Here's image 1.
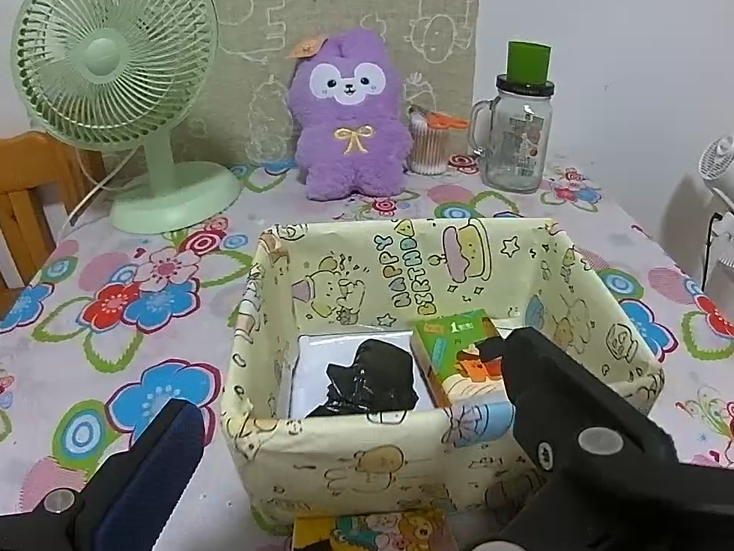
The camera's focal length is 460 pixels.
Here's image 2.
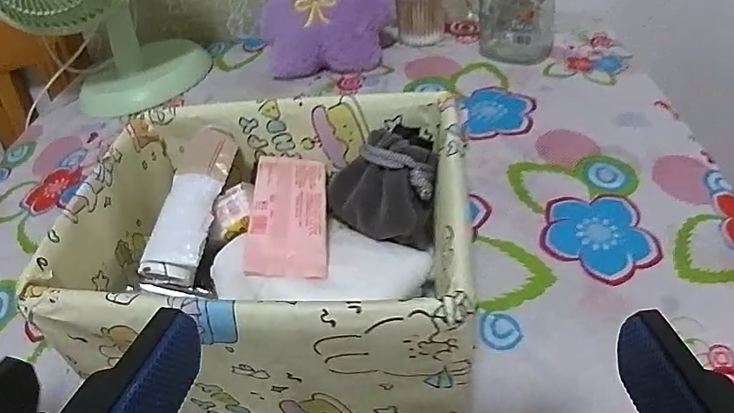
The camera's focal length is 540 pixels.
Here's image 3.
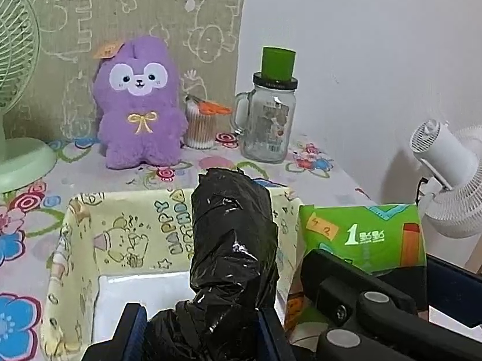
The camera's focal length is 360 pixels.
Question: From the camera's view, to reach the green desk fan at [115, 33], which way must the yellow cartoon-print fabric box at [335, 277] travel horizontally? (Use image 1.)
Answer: left

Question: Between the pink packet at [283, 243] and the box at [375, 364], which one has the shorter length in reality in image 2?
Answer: pink packet

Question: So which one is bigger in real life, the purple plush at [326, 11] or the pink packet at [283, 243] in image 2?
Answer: purple plush

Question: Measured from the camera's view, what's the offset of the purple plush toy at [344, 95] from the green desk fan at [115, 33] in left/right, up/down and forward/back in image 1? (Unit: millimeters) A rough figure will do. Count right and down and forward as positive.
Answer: +186, +3, +194

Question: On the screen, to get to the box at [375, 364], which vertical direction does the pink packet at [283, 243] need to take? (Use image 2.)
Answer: down

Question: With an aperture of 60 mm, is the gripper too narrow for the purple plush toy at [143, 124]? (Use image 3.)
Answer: Yes

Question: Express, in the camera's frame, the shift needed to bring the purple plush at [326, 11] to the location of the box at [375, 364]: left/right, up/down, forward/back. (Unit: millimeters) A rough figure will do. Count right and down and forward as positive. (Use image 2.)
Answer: +69, +229, -331

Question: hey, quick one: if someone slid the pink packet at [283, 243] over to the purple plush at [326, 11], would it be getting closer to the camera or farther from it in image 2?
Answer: farther

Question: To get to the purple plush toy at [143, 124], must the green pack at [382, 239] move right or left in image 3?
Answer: left

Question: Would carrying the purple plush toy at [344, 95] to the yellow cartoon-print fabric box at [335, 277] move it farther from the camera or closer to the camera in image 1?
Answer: closer

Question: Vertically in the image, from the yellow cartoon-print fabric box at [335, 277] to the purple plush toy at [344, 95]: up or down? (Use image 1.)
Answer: up

